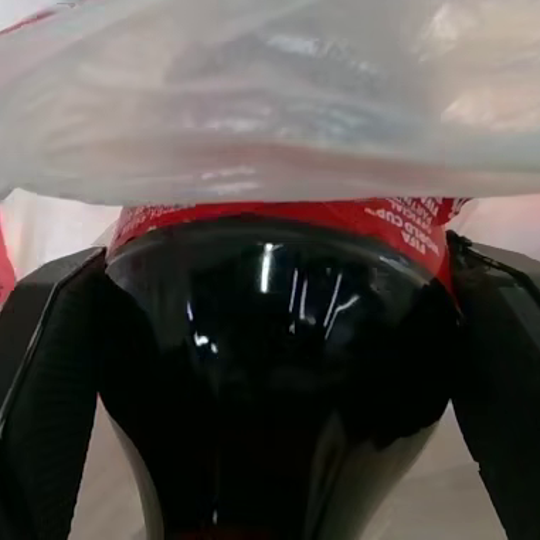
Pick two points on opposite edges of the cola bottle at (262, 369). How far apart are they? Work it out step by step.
Physical size ≈ 5.2 cm
Edges: (102, 369), (451, 369)
Size in the image = 451 − 102 = 349 px
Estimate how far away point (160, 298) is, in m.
0.077
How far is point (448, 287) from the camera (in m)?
0.083
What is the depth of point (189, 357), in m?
0.074
